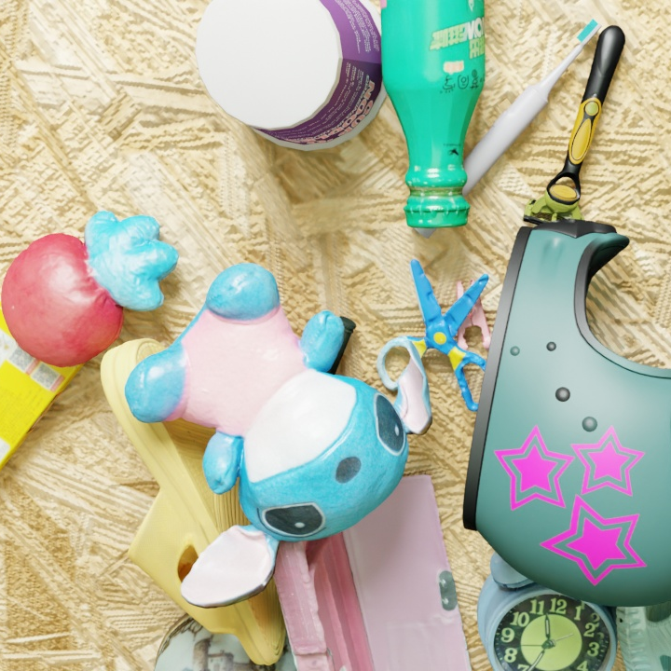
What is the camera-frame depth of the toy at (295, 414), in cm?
58.4
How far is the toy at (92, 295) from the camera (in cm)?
61.7
